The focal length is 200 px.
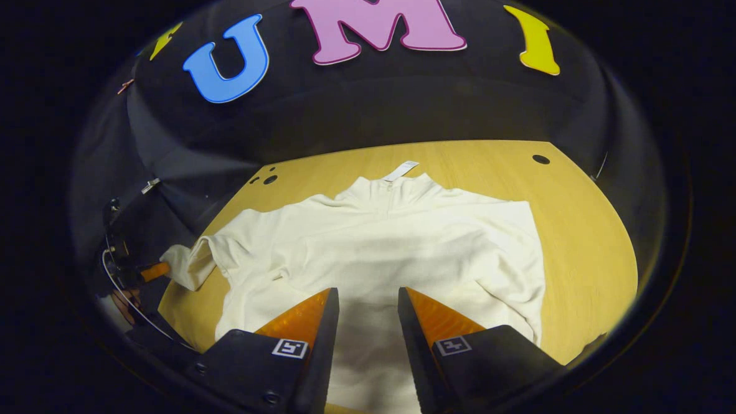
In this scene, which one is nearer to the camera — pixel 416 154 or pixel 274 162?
pixel 416 154

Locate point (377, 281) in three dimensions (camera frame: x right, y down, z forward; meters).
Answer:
(0.013, 0.114, 0.254)

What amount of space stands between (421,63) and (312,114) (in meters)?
0.34

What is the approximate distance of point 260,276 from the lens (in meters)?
0.29

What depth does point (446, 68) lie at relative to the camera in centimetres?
35.1

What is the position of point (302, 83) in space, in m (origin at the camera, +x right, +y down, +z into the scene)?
(-0.170, -0.365, 0.411)

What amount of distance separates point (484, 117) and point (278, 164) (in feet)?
2.51

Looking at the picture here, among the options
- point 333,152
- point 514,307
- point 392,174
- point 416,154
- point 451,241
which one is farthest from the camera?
point 333,152

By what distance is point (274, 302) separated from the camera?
247 mm

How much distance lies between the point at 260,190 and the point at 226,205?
15.8cm

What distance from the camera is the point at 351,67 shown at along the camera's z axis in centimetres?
37.4

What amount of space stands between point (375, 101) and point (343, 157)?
0.24 meters

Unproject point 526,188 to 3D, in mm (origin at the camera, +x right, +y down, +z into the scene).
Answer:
(352, -45, 343)

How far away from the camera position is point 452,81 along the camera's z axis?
38.4cm

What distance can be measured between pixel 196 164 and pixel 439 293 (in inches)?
34.36

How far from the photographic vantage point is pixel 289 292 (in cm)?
26.2

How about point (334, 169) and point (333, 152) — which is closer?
point (334, 169)

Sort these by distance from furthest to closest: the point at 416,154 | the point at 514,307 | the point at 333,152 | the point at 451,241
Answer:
the point at 333,152, the point at 416,154, the point at 451,241, the point at 514,307

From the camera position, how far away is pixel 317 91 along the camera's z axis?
43.9 centimetres

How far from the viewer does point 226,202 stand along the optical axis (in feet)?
2.29

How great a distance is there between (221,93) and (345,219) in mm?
554

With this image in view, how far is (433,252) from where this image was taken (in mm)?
269

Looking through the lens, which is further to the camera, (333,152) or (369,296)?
(333,152)
